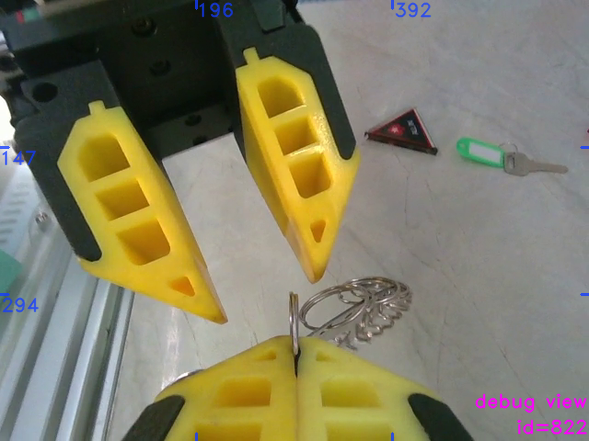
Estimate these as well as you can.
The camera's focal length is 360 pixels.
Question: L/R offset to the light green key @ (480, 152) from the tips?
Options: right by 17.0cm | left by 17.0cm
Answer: right by 17.0cm

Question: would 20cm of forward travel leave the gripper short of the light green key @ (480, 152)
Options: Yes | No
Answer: Yes

